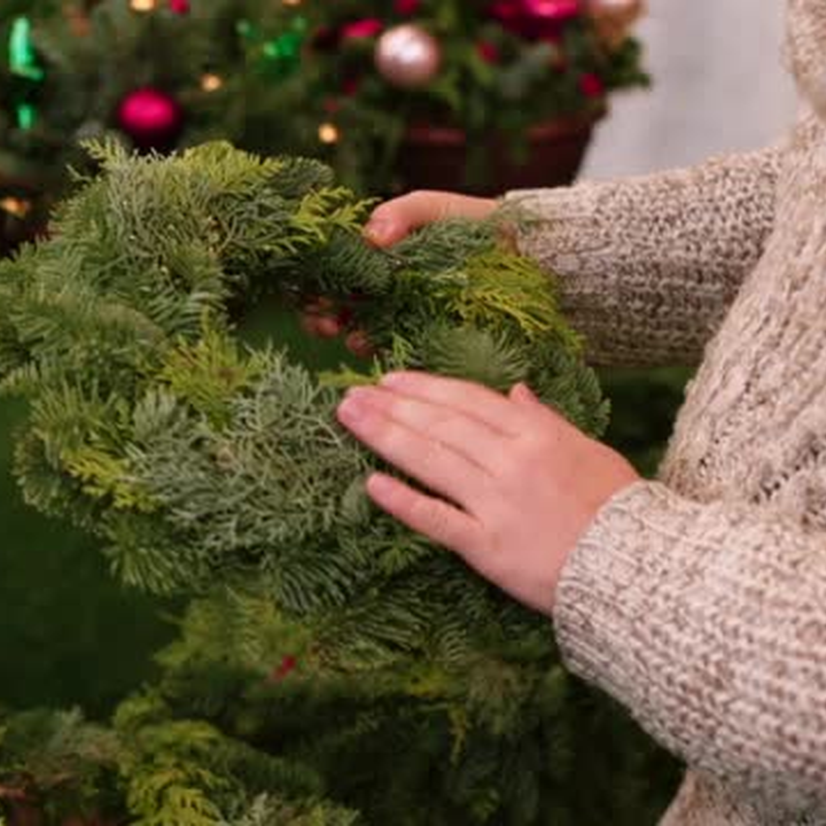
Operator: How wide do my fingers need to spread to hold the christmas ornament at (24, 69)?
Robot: I'd say 0.03 metres.
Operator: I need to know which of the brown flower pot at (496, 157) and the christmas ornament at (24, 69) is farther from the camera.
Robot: The farther one is the brown flower pot.
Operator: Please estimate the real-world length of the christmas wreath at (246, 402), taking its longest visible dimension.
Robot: Around 0.34 metres long.
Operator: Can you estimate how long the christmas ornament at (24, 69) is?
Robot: Probably 0.09 metres.
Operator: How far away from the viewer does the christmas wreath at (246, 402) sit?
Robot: Close to 1.34 metres.
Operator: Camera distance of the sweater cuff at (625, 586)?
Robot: It's 1.30 metres away.
